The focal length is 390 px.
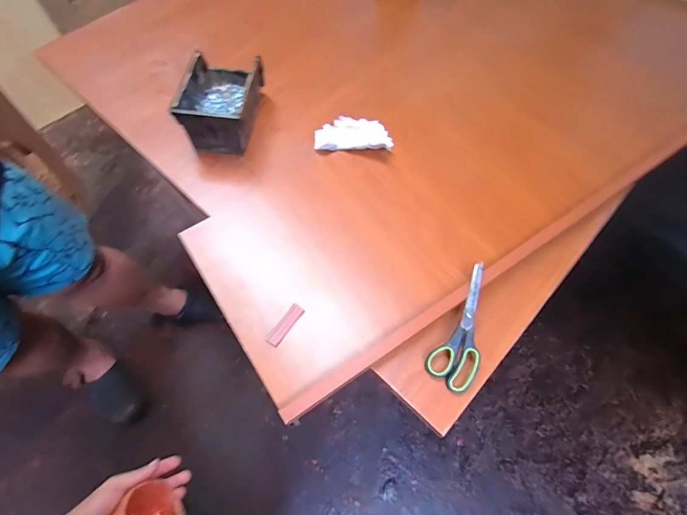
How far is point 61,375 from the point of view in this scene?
1215 millimetres

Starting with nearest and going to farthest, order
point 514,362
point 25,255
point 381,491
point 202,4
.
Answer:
point 25,255, point 202,4, point 381,491, point 514,362

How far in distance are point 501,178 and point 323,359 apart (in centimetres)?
48.1

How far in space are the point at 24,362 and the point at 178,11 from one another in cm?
95.2

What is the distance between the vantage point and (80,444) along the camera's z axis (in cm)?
112.1

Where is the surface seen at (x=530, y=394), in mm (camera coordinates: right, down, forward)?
(577, 425, 1241)

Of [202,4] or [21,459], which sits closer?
[202,4]

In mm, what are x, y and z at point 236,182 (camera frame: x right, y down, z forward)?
(-213, -148, 755)

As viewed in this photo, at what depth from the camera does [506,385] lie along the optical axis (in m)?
1.248

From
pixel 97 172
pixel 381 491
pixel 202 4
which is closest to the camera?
pixel 202 4

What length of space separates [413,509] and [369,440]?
0.207 metres

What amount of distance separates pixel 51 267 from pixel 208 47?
59.7 cm

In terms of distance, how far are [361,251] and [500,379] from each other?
84.4cm

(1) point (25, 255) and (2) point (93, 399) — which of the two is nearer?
(1) point (25, 255)

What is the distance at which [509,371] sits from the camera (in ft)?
4.127

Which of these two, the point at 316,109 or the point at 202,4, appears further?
the point at 202,4

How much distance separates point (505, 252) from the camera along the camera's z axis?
66.9 cm

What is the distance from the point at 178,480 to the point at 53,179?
154.8 centimetres

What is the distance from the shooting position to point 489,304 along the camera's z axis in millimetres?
668

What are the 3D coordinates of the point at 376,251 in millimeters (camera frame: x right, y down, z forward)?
(55, -11, 672)

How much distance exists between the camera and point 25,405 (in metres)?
1.183

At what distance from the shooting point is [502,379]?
1.255 meters

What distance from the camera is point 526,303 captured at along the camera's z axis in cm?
66.9
